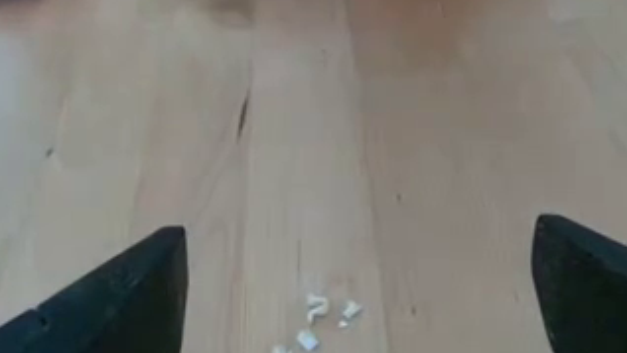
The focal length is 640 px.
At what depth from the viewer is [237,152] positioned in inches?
10.41

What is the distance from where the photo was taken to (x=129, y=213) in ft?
0.82

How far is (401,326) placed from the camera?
205 millimetres

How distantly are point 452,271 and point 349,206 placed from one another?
0.147 feet

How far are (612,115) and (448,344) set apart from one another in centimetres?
11.9

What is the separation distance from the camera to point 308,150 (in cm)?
26.0

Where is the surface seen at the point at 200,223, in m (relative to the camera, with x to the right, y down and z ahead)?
(-0.043, 0.018, 0.242)

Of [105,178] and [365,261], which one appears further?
[105,178]

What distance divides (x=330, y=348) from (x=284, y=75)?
136mm

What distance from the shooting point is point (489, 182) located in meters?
0.24

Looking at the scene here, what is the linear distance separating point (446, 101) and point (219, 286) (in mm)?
121

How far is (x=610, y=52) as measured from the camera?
0.908ft

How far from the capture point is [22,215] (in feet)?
0.84

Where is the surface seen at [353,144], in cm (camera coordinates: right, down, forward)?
(1.6, -1.3, 26.0)

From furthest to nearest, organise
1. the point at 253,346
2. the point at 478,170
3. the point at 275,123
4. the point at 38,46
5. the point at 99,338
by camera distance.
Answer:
the point at 38,46
the point at 275,123
the point at 478,170
the point at 253,346
the point at 99,338

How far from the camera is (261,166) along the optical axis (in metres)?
0.26

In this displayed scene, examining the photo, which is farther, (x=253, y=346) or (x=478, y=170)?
(x=478, y=170)

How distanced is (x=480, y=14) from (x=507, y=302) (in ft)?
0.51

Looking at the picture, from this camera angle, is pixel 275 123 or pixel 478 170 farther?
pixel 275 123

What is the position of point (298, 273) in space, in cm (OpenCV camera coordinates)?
(-0.5, 3.3, 22.3)

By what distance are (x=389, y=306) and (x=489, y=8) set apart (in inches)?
6.61

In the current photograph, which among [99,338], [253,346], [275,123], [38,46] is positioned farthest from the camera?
[38,46]

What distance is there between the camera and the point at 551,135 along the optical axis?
0.25m
